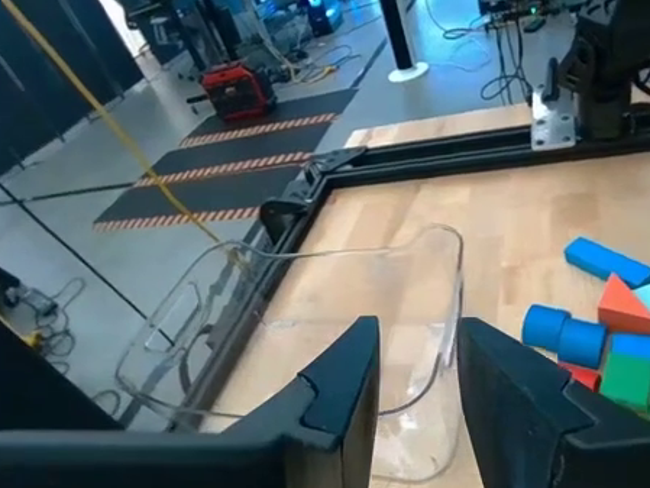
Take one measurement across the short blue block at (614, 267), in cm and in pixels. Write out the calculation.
Actual span ≈ 7.6 cm
Edges: (566, 246), (647, 282)
Span in pixels = √((647 - 566)² + (282 - 246)²) = 89 px
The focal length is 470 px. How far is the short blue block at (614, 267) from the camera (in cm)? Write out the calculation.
Depth = focal length · actual span / span in pixels = 470 · 7.6 / 89 = 40.1 cm
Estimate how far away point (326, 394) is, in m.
0.069
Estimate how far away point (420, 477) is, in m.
0.327
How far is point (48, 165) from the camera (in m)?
4.615
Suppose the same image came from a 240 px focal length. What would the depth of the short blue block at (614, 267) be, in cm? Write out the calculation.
Depth = focal length · actual span / span in pixels = 240 · 7.6 / 89 = 20.5 cm
